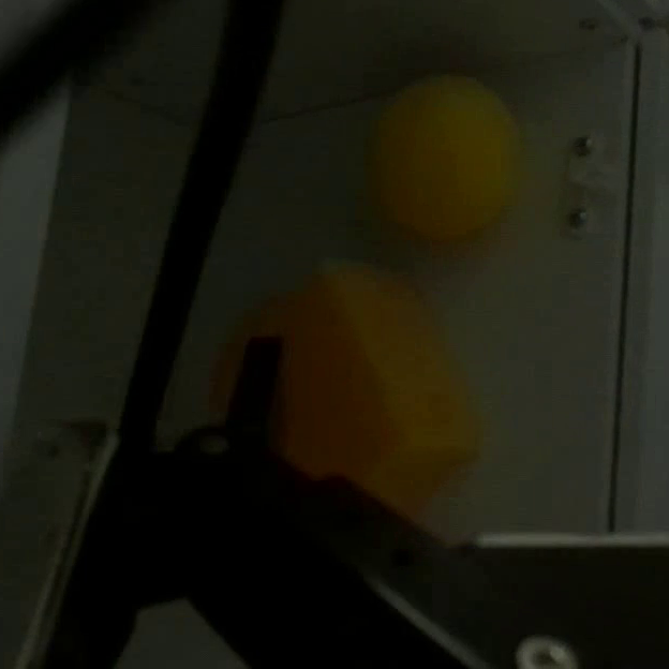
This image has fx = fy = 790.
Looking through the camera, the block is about 319 millimetres away.
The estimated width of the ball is 67 millimetres.
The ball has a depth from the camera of 327 millimetres.
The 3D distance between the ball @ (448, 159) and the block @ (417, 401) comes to 101 millimetres.
